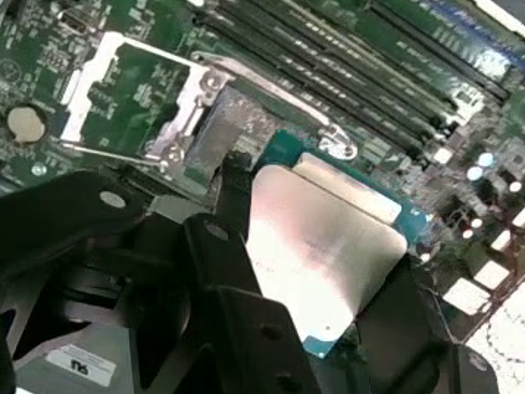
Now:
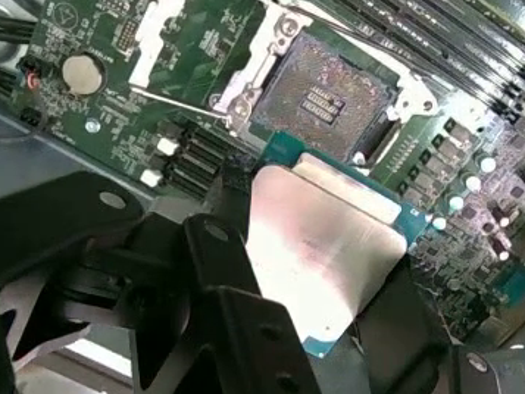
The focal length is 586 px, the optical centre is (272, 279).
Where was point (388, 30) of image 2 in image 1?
[306, 84]
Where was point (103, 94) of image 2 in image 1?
[47, 141]
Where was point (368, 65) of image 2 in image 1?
[289, 115]
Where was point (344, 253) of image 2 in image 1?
moved
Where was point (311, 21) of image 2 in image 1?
[233, 76]
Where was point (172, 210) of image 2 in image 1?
on the gripper
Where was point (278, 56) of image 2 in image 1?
[206, 107]
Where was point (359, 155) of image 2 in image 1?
hidden
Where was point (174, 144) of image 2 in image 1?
hidden
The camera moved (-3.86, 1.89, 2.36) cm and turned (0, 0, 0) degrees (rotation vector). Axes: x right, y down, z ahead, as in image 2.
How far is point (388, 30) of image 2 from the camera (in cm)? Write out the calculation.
In image 1: (306, 84)
Lens distortion: small
With the camera's turn undone = (306, 84) rotated by (0, 0, 0) degrees = (306, 84)
Shift in x = 306 − 388 = -82 px
Pixels from centre = 306 − 272 = 34 px
Depth = (focal length × move right − pixels from centre × move ahead) ÷ shift = (586 × (-3.86) − 34 × 2.36) ÷ (-82) = (-2261.96 − 80.24) ÷ (-82) = -2342.2 ÷ (-82) = 28.6 cm
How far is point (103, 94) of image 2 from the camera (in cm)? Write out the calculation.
In image 1: (47, 141)
Lens distortion: small
With the camera's turn undone = (47, 141) rotated by (0, 0, 0) degrees = (47, 141)
Shift in x = 47 − 103 = -56 px
Pixels from centre = 47 − 272 = -225 px
Depth = (focal length × move right − pixels from centre × move ahead) ÷ shift = (586 × (-3.86) − (-225) × 2.36) ÷ (-56) = (-2261.96 − (-531)) ÷ (-56) = -1730.96 ÷ (-56) = 30.9 cm
